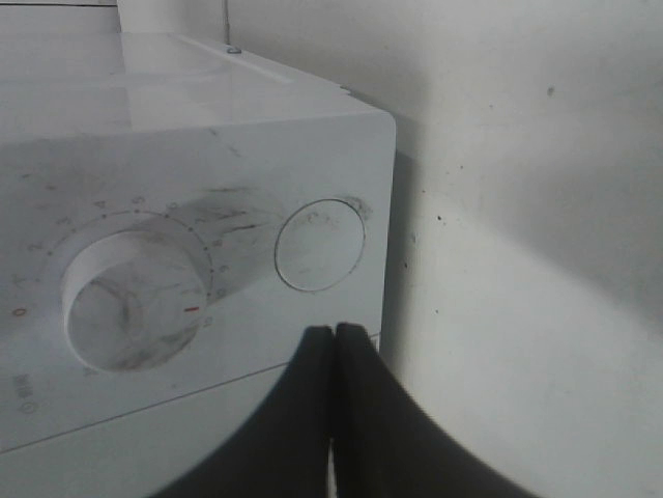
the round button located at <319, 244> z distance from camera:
18 cm
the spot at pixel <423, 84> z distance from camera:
19 cm
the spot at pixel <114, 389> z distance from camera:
17 cm
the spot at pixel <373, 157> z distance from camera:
18 cm
